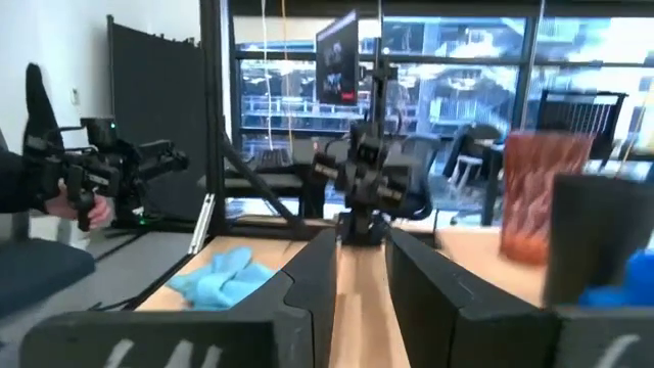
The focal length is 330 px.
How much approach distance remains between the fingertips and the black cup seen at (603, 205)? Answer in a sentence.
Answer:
The forward distance from the fingertips along the gripper's pointing direction to the black cup seen at (603, 205) is 14.4 centimetres.
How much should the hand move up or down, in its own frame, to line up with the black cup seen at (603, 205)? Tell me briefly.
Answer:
It's 5.1 centimetres down in the gripper's frame.
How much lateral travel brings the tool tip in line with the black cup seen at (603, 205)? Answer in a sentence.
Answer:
Laterally, the black cup seen at (603, 205) lies away from the gripper tips by 20.3 centimetres to the right.
